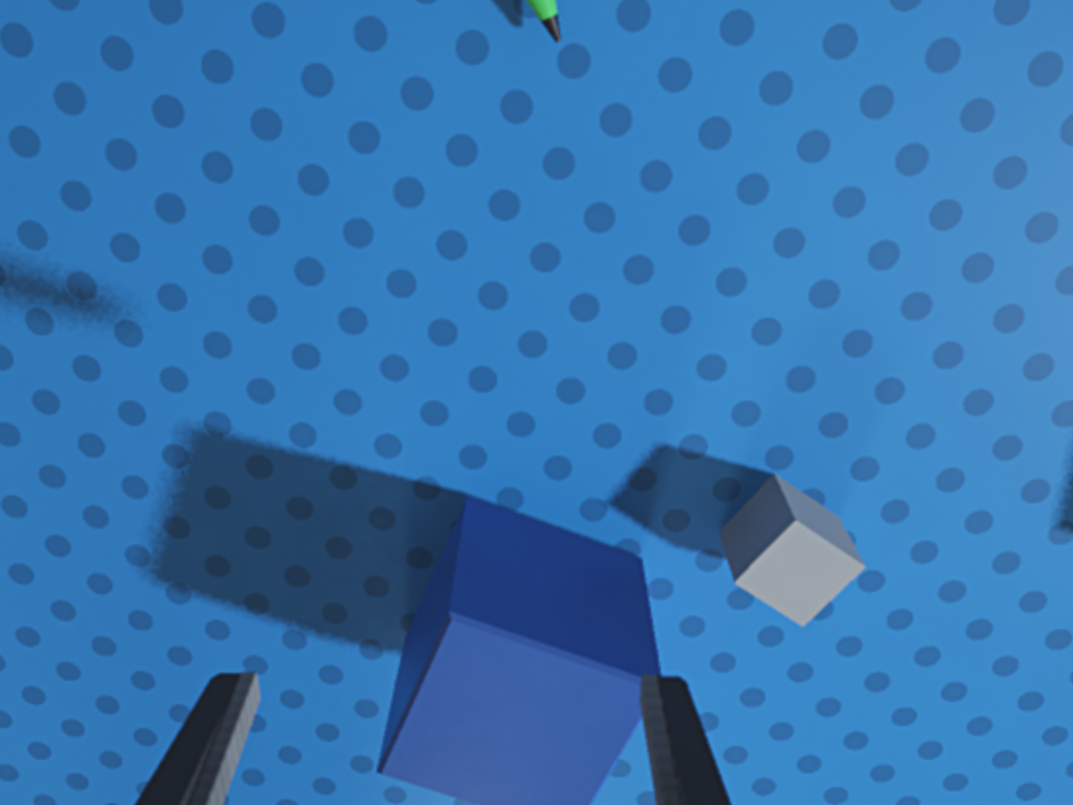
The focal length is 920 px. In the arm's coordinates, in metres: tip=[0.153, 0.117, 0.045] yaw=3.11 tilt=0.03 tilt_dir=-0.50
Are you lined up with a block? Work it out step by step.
Block: pixel (521, 669)
Going straight down, the gripper lands at: (482, 444)
Error right in the image ~ 0.010 m
Error up in the image ~ -0.024 m
Image right, in the arm's axes = (cos(yaw), sin(yaw)) = (cos(3.11), sin(3.11)) = (-1.000, 0.032)
Image up, in the arm's axes = (-sin(yaw), cos(yaw)) = (-0.032, -1.000)
Move = error right * image right + error up * image up = 0.010 * (-1.000, 0.032) + (-0.024) * (-0.032, -1.000) = (-0.009, 0.024) m
Target = tip + move = (0.153, 0.117) + (-0.009, 0.024) = (0.144, 0.141) m
Distance to move = sqrt((-0.009)**2 + 0.024**2) = 0.026 m
Lined up (within 0.02 m)? 0.026 >= 0.02, so no
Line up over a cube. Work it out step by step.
Cube: pixel (789, 551)
Going straight down, the gripper lands at: (482, 444)
Error right in the image ~ 0.063 m
Error up in the image ~ -0.013 m
Image right, in the arm's axes = (cos(yaw), sin(yaw)) = (cos(3.11), sin(3.11)) = (-1.000, 0.032)
Image up, in the arm's axes = (-sin(yaw), cos(yaw)) = (-0.032, -1.000)
Move = error right * image right + error up * image up = 0.063 * (-1.000, 0.032) + (-0.013) * (-0.032, -1.000) = (-0.063, 0.015) m
Target = tip + move = (0.153, 0.117) + (-0.063, 0.015) = (0.090, 0.132) m
Distance to move = sqrt((-0.063)**2 + 0.015**2) = 0.065 m
Lined up already (within 0.02 m)? 0.065 >= 0.02, so no
